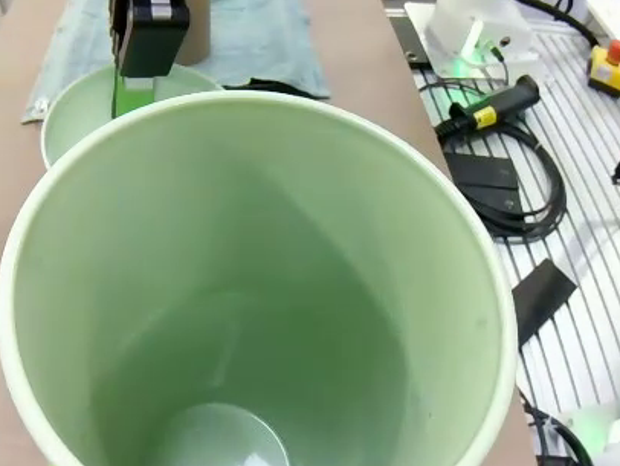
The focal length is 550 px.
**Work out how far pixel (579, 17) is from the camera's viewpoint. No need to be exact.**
2167 mm.

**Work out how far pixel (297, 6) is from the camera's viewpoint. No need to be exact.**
757 mm.

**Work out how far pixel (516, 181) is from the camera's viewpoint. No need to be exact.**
780 mm.

